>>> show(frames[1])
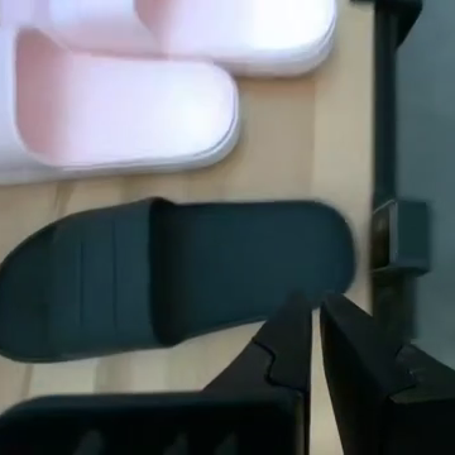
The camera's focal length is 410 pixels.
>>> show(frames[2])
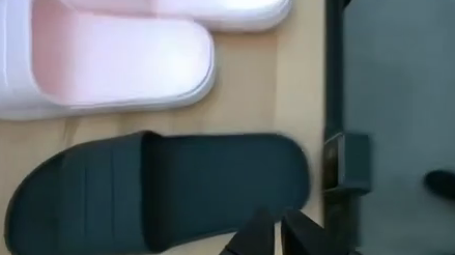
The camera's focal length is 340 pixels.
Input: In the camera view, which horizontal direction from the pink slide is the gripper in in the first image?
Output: Right
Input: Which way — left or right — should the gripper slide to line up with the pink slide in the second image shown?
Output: Left
